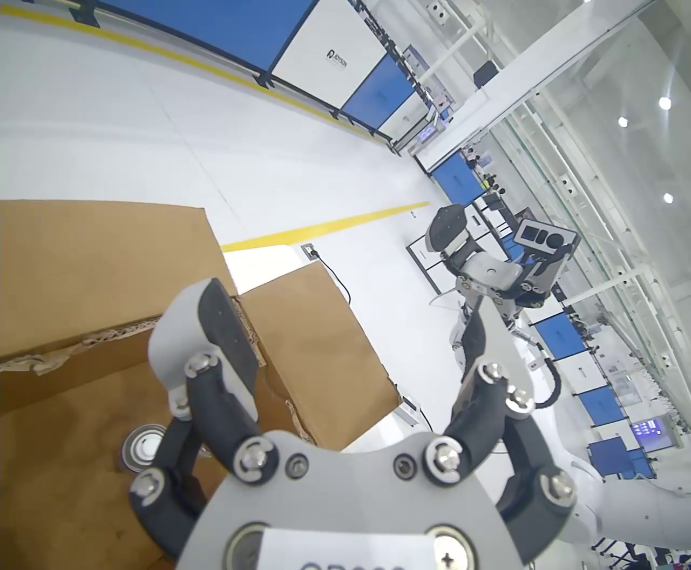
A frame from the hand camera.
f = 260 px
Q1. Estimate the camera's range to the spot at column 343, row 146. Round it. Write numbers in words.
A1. Eleven feet

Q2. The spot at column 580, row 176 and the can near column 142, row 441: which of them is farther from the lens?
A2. The spot at column 580, row 176

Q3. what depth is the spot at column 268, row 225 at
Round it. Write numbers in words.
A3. Five feet

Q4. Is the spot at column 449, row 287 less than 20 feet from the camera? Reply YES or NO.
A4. YES

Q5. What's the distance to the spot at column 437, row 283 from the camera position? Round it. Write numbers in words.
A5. Ten feet

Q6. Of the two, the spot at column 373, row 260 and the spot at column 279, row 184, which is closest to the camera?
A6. The spot at column 279, row 184

